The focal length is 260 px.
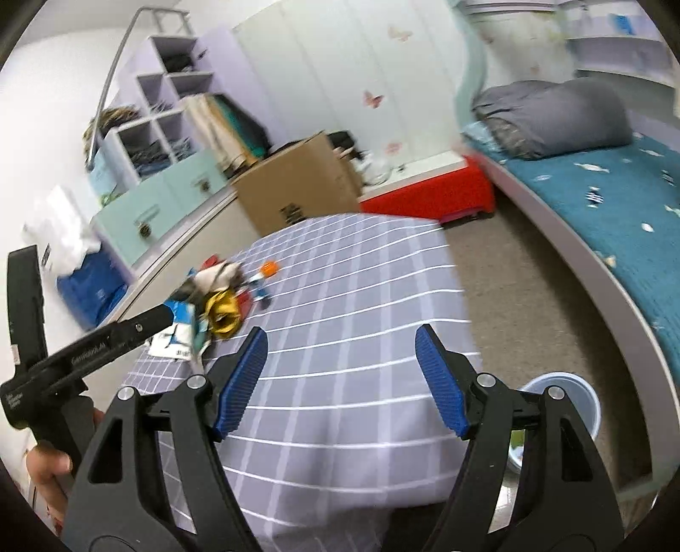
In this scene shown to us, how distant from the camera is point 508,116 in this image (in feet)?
2.991

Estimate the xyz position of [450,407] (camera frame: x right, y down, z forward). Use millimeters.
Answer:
(35, 47, 69)

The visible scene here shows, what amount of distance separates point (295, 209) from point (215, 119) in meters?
0.713

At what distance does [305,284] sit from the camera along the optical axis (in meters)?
0.339

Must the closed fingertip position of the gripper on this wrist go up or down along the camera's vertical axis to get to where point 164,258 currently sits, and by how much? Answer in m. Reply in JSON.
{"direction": "up", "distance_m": 0.048}

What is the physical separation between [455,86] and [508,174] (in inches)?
31.37

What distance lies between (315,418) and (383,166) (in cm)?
155.2

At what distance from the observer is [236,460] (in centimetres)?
16.0

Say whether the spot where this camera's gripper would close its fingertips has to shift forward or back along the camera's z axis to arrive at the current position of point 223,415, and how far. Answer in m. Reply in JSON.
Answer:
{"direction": "back", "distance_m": 0.068}

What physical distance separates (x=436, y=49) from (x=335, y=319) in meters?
1.764

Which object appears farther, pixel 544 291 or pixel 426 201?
pixel 426 201

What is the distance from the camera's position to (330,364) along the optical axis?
215 millimetres

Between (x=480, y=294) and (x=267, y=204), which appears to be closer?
(x=480, y=294)

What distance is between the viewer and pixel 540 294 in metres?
0.866

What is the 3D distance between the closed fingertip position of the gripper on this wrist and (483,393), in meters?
0.077

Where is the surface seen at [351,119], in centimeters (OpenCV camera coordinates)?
(6.2, -93.4, 153.4)

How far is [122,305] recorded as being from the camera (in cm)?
56.1

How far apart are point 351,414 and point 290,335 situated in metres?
0.124

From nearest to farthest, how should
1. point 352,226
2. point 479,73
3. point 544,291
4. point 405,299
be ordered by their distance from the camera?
point 405,299 → point 352,226 → point 544,291 → point 479,73

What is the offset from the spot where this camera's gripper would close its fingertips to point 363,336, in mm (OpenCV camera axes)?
(18, 29, 96)

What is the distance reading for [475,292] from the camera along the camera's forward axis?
41.94 inches

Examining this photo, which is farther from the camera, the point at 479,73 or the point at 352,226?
the point at 479,73

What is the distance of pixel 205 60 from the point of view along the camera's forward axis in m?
1.234

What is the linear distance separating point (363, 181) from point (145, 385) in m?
1.518

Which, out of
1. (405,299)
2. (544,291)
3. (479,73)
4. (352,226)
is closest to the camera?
(405,299)

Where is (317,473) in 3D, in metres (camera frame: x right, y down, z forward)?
(-0.017, 0.145, 0.135)

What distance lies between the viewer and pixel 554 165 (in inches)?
30.88
